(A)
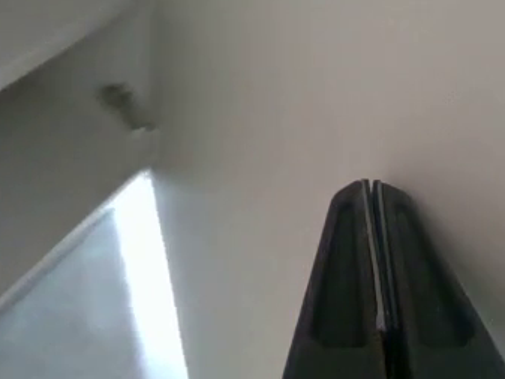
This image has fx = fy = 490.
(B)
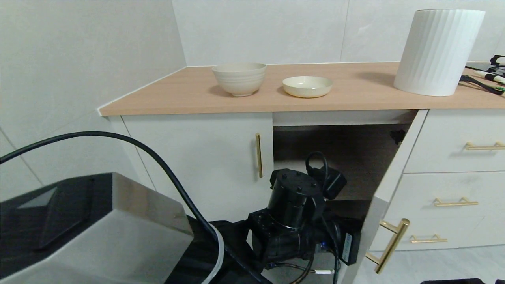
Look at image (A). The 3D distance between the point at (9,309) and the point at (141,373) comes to 18.5 centimeters.
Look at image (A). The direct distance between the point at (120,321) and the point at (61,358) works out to 8.1 centimeters.
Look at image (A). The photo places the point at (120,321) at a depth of 68.8 centimeters.
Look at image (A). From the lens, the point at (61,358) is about 65.0 centimeters away.
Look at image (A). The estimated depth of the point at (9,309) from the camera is 66.9 centimeters.
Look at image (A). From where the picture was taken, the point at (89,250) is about 72.5 centimeters away.
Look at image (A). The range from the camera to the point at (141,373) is 66.6 centimeters.
